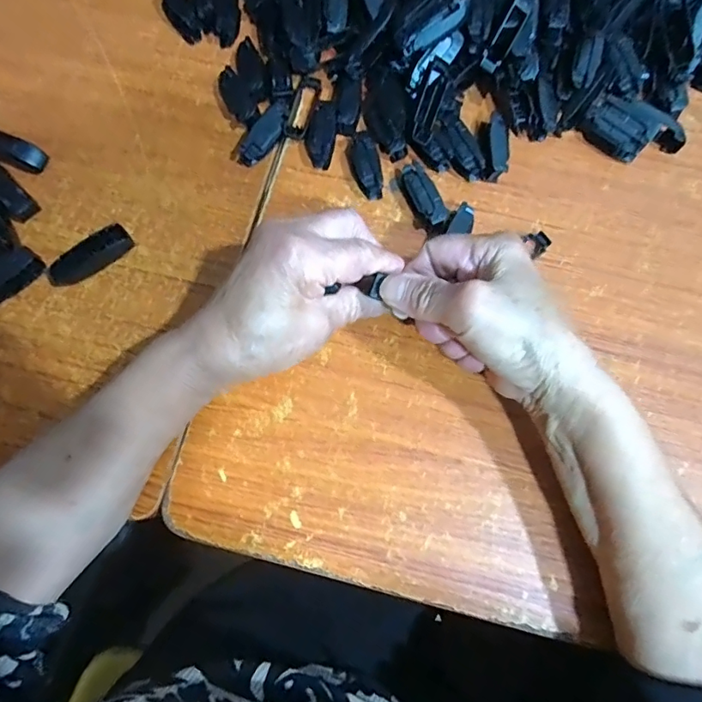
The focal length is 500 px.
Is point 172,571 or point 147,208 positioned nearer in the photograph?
point 147,208

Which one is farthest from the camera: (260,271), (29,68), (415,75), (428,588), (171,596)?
(171,596)

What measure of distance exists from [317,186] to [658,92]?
26.4 centimetres

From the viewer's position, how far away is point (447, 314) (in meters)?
0.256

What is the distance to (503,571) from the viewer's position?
30.2 centimetres

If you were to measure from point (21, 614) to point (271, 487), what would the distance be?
0.140 m

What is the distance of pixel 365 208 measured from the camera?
0.362 m

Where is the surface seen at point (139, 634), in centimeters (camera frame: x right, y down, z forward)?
(-24.2, 32.4, 57.7)

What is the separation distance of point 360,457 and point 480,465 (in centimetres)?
7.4

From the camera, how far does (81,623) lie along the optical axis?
0.556 meters

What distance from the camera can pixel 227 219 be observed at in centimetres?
35.9

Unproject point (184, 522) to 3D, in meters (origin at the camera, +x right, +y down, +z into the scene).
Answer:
(-0.101, 0.103, 0.305)

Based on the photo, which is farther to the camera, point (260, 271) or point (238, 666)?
point (238, 666)

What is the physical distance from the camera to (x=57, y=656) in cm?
53.8

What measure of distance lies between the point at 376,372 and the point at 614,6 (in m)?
0.319

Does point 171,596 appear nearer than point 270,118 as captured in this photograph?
No

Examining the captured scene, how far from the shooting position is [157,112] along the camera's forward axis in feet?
1.249

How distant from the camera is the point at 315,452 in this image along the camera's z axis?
31.7 centimetres

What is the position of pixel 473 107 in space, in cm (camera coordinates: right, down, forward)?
(9.3, -18.6, 38.6)

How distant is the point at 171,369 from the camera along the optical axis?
0.268 meters

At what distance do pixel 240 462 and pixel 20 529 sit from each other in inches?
4.61

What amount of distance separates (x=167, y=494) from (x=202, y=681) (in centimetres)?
10.5

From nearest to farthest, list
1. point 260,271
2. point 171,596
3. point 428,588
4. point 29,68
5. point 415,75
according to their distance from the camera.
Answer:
1. point 260,271
2. point 428,588
3. point 415,75
4. point 29,68
5. point 171,596
